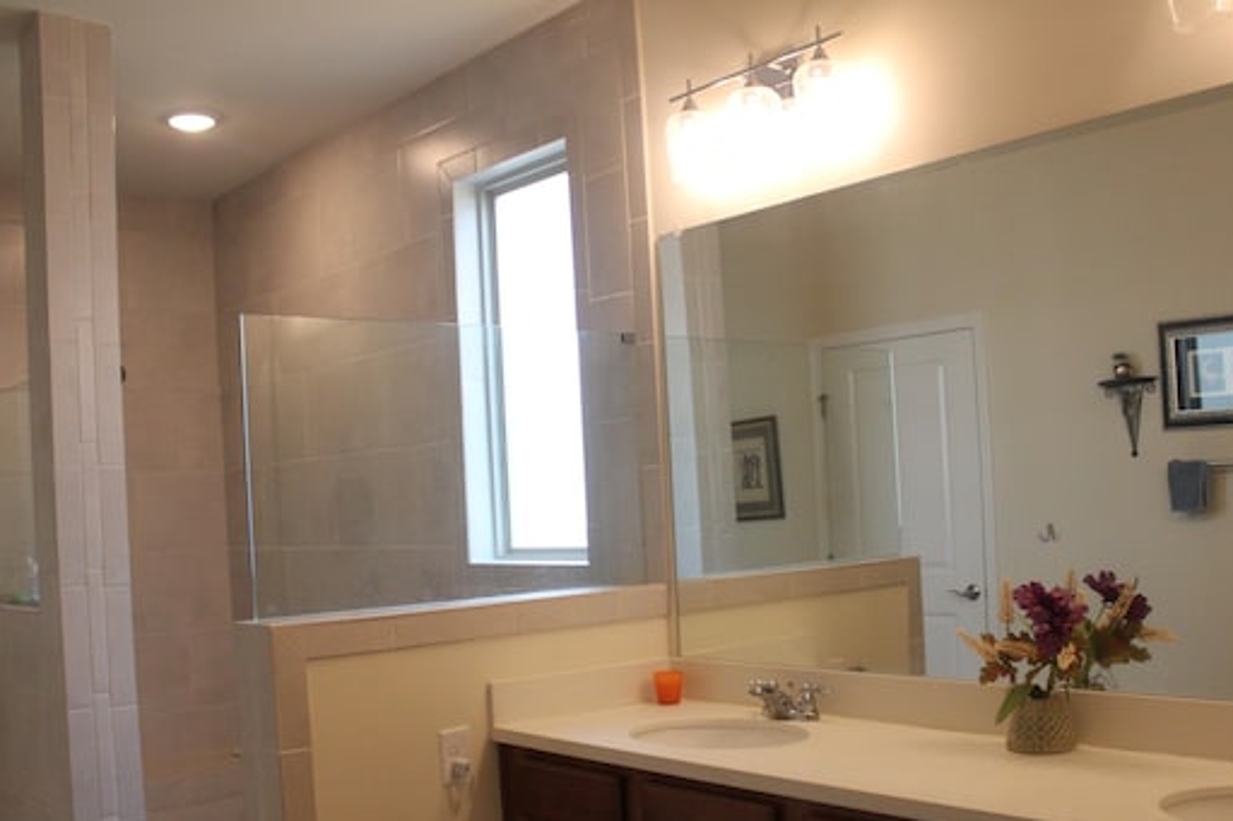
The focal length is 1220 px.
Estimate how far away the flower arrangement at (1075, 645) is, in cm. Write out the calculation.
Endpoints: (978, 679), (1151, 604)
Real size ~ 33.2 cm
Size in the image = sqrt((1151 - 978)**2 + (679 - 604)**2) = 189 px
Depth = focal length * real size / size in the image = 1220 * 33.2 / 189 = 214.3 cm
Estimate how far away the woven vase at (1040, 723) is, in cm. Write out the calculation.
Endpoints: (1004, 724), (1076, 724)
Real size ~ 12.9 cm
Size in the image = 1076 - 1004 = 72 px
Depth = focal length * real size / size in the image = 1220 * 12.9 / 72 = 218.6 cm
